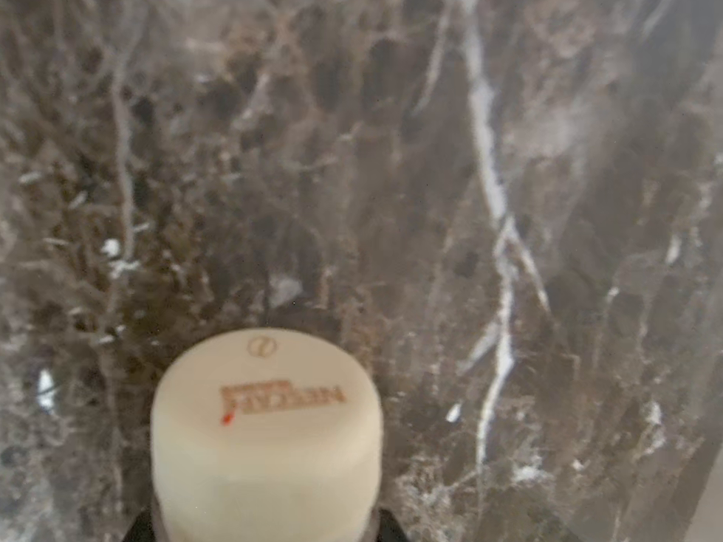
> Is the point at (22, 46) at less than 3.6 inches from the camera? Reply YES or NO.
YES.
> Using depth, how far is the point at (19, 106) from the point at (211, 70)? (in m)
~0.030 meters.
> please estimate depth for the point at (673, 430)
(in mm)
~296 millimeters.
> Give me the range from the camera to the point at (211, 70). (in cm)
~7.9 centimeters.
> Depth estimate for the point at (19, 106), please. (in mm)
~63 millimeters.
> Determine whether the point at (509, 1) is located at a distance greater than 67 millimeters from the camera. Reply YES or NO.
YES.
